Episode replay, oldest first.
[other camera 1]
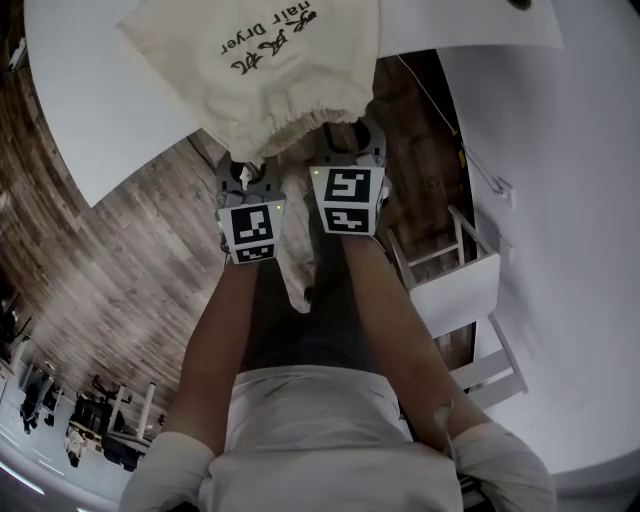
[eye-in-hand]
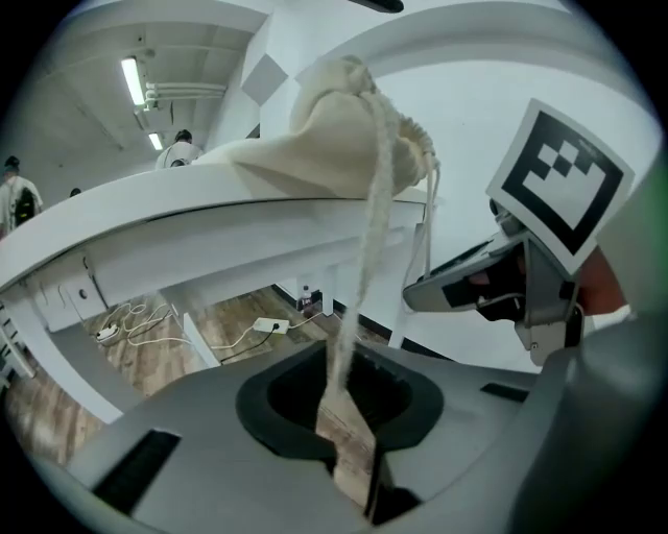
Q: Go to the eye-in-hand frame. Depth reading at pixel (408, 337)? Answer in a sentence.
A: The depth of pixel (408, 337) is 79.1 cm.
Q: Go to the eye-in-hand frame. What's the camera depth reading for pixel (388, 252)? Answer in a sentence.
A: Looking through the camera, pixel (388, 252) is about 73.5 cm away.
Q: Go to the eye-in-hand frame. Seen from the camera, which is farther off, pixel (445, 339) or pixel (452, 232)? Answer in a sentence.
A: Of the two, pixel (445, 339) and pixel (452, 232), the farther is pixel (445, 339).
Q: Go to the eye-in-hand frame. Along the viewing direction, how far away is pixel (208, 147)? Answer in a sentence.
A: In camera coordinates, pixel (208, 147) has a depth of 296.1 cm.
